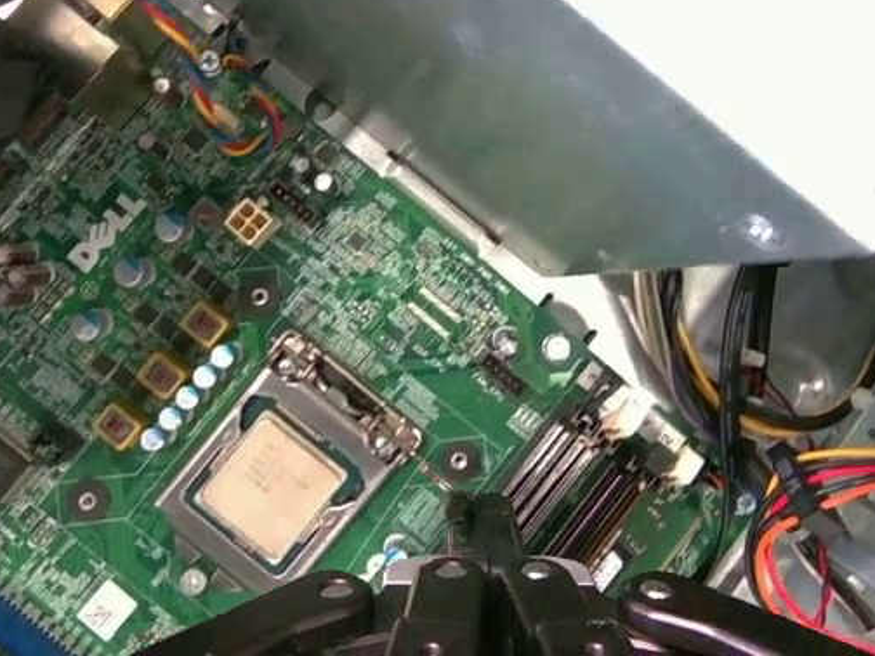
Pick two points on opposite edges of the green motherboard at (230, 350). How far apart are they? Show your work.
Real span ≈ 16.1 cm
Edge pixels: (15, 608), (377, 175)
Span in the image = √((377 - 15)² + (608 - 175)²) = 564 px
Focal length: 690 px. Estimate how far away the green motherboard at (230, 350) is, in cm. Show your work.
Distance = focal length · real span / span in the image = 690 · 16.1 / 564 = 19.7 cm
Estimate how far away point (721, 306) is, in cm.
21.9
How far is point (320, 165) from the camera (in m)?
0.205
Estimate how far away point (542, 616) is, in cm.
9.1
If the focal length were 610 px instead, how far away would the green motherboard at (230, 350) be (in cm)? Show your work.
Distance = focal length · real span / span in the image = 610 · 16.1 / 564 = 17.4 cm
